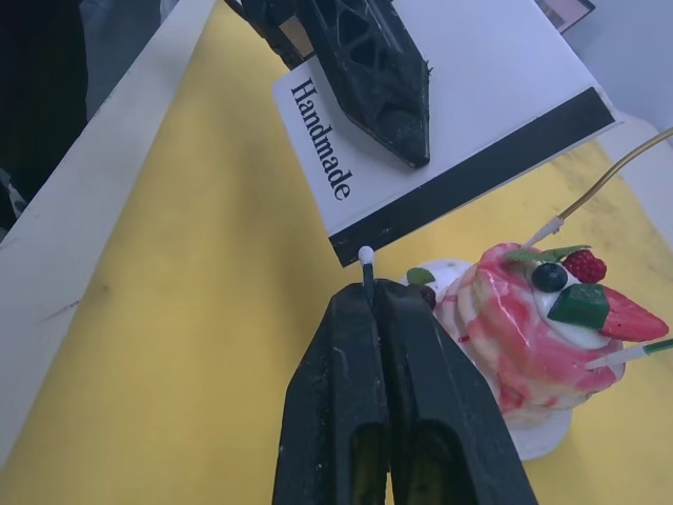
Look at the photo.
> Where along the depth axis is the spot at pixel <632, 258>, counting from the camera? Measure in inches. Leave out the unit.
15.5
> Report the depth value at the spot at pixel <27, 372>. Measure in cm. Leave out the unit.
17.5
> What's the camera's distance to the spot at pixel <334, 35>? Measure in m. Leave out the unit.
0.127
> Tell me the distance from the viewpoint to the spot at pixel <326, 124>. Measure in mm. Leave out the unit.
138
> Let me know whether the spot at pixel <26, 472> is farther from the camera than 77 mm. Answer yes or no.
Yes
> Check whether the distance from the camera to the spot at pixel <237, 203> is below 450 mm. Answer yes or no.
Yes
